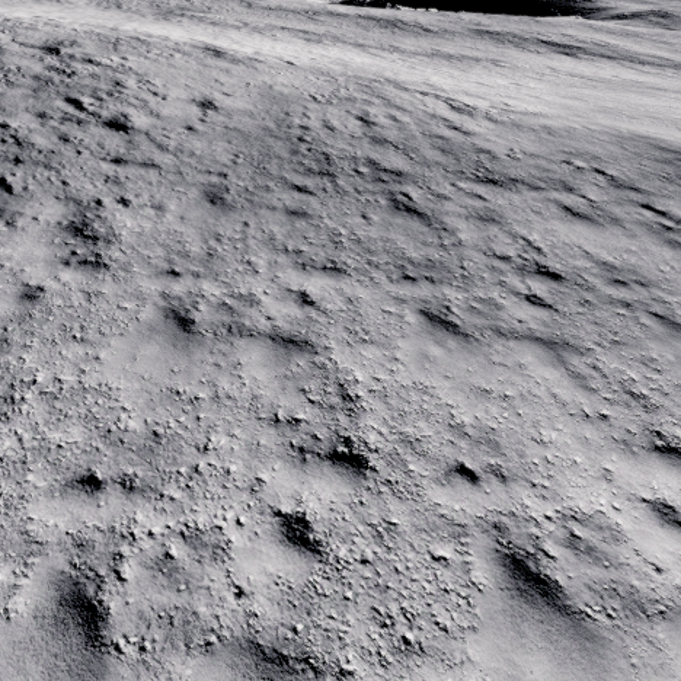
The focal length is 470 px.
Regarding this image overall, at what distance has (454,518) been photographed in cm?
483

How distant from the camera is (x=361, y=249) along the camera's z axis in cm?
910

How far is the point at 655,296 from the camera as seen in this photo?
8.42 meters

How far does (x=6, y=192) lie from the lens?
32.2 ft

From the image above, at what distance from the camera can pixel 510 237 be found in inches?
384

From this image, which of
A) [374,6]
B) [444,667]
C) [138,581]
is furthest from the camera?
[374,6]

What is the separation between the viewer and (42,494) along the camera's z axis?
193 inches

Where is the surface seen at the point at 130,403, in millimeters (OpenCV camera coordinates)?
(-2599, 799, 5885)

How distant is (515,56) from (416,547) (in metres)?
45.2

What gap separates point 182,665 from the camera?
3.72 m

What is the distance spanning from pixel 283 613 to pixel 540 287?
696 centimetres

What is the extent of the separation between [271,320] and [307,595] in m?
4.16

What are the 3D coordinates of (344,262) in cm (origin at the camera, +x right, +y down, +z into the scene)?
(8, -143, 872)

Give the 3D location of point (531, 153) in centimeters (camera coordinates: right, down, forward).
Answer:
(567, -550, 1374)

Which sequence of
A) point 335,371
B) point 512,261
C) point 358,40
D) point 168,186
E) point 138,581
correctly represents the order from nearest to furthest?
point 138,581 < point 335,371 < point 512,261 < point 168,186 < point 358,40

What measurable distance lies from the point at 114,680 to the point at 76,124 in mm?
13281

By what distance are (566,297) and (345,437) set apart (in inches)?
204

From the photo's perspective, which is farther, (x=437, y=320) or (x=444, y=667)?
(x=437, y=320)

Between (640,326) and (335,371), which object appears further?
(640,326)

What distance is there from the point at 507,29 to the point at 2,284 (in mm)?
57874

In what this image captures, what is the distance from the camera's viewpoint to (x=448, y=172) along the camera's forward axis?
39.9ft

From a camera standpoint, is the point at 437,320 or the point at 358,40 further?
the point at 358,40

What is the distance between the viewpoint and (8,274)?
787 centimetres
